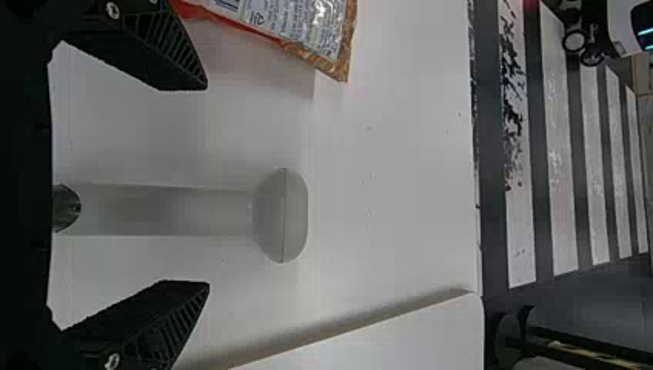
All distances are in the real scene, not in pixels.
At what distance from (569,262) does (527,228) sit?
2.736 feet

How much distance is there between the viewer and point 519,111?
2381 millimetres

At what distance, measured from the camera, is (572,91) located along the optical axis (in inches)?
122.94

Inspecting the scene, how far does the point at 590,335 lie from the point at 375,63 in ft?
12.283

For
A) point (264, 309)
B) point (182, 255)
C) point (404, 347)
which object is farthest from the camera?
point (404, 347)

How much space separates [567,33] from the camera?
310.8 centimetres

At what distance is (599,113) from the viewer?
3624 millimetres

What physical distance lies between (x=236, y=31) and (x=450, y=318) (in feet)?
1.273

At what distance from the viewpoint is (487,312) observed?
75.58 inches

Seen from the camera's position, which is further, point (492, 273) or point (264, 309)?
point (492, 273)

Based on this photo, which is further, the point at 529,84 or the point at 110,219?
the point at 529,84

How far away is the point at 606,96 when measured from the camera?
150.44 inches

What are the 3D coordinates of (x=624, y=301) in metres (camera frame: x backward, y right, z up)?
(-3.711, 3.273, -1.318)

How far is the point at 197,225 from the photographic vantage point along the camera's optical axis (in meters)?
0.244

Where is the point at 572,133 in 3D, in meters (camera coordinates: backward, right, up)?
(-3.022, 2.191, 0.458)

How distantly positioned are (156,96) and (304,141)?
0.127 metres

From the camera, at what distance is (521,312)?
217.7 centimetres

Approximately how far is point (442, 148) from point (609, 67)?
4.980 m

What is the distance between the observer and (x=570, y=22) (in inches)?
122.67

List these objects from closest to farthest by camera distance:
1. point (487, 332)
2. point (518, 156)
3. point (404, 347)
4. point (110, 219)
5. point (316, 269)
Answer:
point (110, 219) → point (316, 269) → point (404, 347) → point (487, 332) → point (518, 156)

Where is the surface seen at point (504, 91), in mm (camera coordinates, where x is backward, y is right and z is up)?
(-2254, 1170, 622)

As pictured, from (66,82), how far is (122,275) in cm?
12.7

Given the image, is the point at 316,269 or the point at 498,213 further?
the point at 498,213
